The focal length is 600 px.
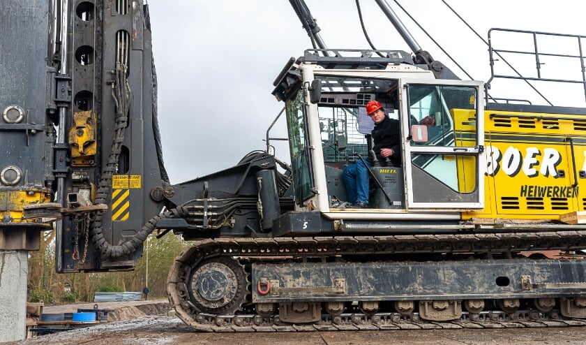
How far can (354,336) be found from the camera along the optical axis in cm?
727

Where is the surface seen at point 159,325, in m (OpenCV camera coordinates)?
(-2.19, 2.50, 9.83)

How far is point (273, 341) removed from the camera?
22.6 feet

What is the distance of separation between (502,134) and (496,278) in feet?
6.77

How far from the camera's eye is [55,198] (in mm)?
8578

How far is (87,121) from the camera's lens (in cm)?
858

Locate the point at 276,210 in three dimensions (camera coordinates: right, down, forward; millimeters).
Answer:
(-240, 557, 8797)

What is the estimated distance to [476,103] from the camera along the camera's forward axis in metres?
8.48

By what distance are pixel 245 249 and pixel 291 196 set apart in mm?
1650

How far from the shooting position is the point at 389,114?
886cm

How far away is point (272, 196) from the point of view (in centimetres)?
888

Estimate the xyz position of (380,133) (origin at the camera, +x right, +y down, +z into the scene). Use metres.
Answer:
(1.26, -0.57, 8.62)

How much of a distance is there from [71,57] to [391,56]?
4665mm

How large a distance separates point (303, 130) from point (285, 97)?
2.85ft

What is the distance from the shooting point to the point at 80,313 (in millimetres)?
18328

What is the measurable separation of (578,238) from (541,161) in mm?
1181

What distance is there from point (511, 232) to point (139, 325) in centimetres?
603

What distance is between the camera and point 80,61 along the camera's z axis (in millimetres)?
9086
